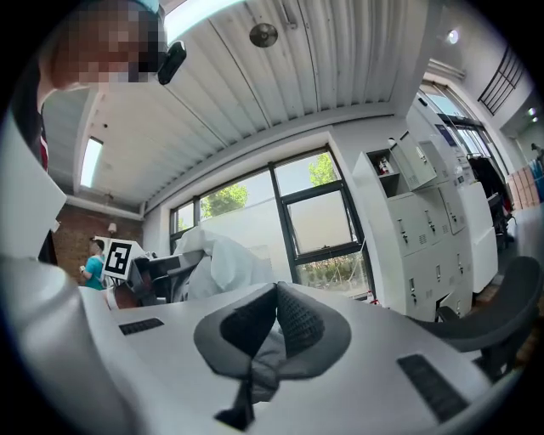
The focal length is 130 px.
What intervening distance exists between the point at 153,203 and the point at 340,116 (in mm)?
4233

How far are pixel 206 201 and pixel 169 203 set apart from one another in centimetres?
106.6

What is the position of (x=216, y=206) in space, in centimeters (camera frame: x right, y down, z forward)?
(-109.8, -24.2, 236.5)

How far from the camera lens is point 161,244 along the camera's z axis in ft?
7.57

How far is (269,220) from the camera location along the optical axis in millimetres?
1957

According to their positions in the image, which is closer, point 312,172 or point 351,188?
point 351,188

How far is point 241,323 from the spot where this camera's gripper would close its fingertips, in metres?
0.04

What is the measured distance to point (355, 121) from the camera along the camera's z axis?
1.48 metres

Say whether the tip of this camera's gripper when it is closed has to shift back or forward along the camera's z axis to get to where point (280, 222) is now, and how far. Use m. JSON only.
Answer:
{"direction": "forward", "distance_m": 1.715}

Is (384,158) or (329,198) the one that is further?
(329,198)

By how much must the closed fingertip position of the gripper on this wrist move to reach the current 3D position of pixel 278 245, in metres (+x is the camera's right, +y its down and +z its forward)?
(0.083, 0.346, 1.733)

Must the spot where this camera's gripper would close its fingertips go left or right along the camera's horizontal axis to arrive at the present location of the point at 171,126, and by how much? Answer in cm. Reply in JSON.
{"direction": "left", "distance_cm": 138.2}

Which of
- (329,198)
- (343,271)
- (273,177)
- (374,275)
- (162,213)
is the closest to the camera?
(374,275)

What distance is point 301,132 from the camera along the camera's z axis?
1.68m

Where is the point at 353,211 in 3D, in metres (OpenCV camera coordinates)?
(1.064, -0.098, 1.551)

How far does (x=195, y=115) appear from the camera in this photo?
125.2cm

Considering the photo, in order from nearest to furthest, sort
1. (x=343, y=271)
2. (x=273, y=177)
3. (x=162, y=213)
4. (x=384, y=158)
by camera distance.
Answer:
(x=384, y=158) < (x=343, y=271) < (x=273, y=177) < (x=162, y=213)

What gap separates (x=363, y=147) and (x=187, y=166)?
2.93m

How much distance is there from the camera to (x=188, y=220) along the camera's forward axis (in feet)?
8.38

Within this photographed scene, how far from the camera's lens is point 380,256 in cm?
105.3

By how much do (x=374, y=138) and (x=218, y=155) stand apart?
2.41 metres

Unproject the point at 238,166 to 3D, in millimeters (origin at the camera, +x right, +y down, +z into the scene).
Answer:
(-582, -867, 2038)

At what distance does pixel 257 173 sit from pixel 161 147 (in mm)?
1670

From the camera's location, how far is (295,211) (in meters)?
1.88

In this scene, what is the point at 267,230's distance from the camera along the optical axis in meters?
1.94

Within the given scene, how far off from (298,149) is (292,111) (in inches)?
22.93
